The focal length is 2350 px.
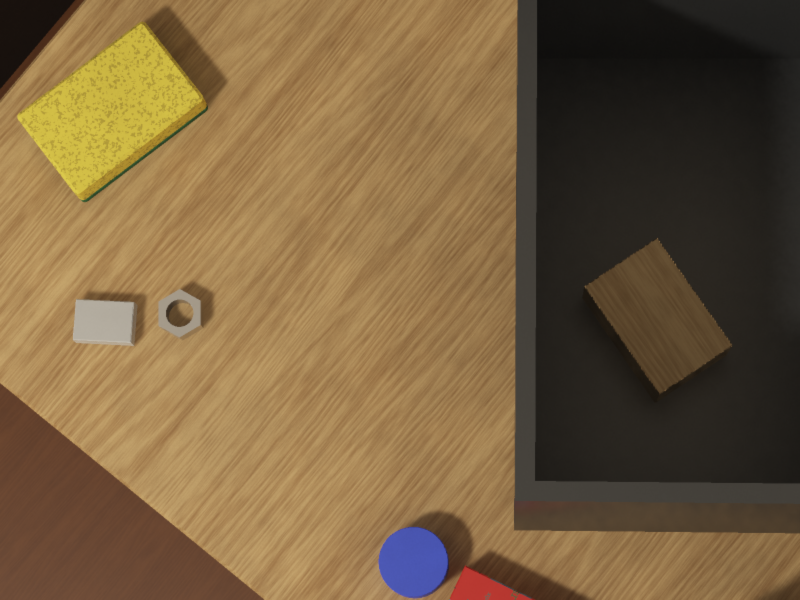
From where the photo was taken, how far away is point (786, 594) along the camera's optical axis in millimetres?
1390

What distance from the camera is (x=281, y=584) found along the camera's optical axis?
140.5 centimetres

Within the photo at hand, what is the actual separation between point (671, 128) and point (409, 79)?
0.538ft

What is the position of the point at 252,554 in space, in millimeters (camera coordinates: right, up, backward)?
(-88, -153, -1408)

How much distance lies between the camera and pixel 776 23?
1365 millimetres

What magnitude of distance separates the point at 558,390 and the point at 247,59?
28.2cm

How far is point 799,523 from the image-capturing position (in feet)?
4.315

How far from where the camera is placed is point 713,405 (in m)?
1.407

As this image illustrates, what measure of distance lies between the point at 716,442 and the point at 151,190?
1.238ft

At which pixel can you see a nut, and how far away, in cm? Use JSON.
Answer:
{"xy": [176, 300], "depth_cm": 142.4}

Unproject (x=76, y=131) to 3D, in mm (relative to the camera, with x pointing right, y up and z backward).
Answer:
(-196, 102, -1427)

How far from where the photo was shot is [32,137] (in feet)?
4.691

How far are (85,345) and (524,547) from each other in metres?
0.294

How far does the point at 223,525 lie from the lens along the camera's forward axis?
1.412 meters

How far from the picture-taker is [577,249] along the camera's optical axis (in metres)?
1.427

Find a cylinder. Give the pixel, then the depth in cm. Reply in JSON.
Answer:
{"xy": [413, 562], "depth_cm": 137.7}
